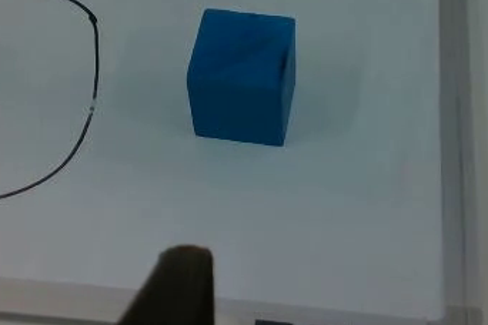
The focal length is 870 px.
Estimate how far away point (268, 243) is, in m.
0.429
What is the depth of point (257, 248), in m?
0.428
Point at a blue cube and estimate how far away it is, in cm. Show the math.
Pixel: (241, 76)
Edges: (233, 140), (248, 13)
Size in the image = √((248 - 233)² + (140 - 13)²) = 128 px
Actual size ≈ 6.9 cm
Depth = focal length × actual size / size in the image = 870 × 6.9 / 128 = 46.9 cm
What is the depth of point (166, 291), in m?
0.101
